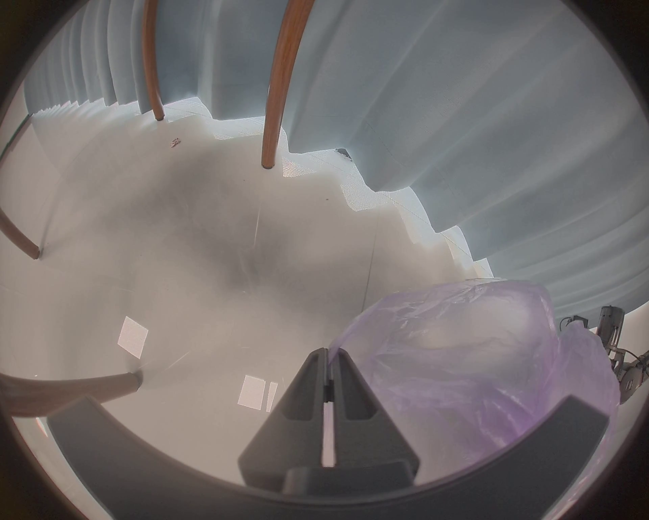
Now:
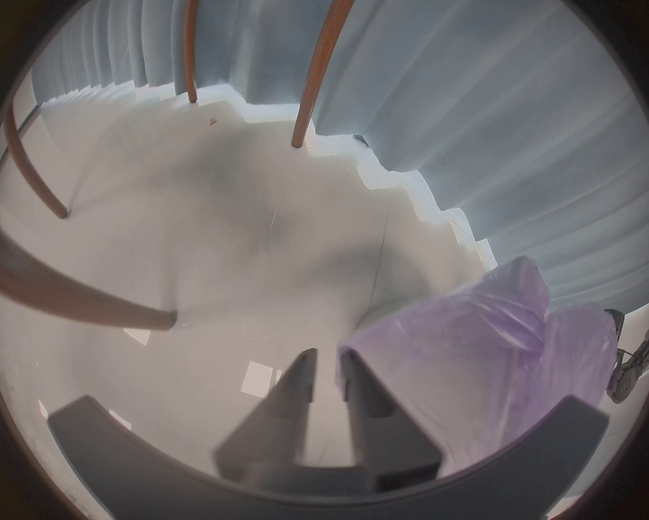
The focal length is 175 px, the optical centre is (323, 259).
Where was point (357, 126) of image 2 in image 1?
[339, 139]
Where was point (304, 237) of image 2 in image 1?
[272, 281]
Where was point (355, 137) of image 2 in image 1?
[337, 151]
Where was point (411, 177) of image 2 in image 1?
[402, 195]
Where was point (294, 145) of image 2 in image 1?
[264, 166]
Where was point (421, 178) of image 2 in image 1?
[413, 196]
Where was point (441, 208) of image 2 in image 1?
[436, 230]
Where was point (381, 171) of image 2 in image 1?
[367, 190]
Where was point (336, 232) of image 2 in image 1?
[312, 271]
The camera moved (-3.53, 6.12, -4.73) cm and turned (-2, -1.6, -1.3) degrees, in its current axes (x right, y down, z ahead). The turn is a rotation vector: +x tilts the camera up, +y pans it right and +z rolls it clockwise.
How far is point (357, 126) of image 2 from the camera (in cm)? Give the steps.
Same point in image 1: (339, 139)
Lens distortion: too large to triangulate
Depth ≈ 36.3 cm
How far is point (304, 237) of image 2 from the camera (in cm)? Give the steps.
Same point in image 1: (272, 281)
Lens distortion: small
With the camera's turn undone = (272, 281) rotated by (2, 1.6, 1.3) degrees = (277, 274)
Shift in y = 274 − 237 = 37 px
Pixels from centre = 274 − 259 = 15 px
Depth = (focal length × move down − pixels from centre × move ahead) / shift = (175 × 6.12 − 15 × (-4.73)) / 37 = (1071 − (-70.95)) / 37 = 1141.95 / 37 = 30.9 cm
